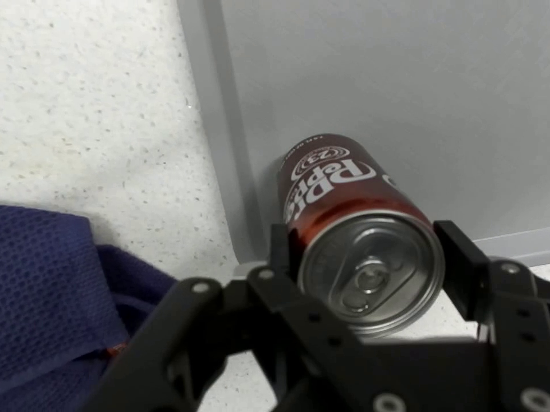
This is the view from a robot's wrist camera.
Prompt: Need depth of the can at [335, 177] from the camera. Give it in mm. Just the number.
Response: 170

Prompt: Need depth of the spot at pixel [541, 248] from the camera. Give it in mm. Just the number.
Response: 297

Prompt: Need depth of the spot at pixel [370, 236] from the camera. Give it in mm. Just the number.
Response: 146

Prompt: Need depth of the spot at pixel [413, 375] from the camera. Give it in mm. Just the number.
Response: 84

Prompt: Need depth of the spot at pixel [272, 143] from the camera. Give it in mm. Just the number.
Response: 254

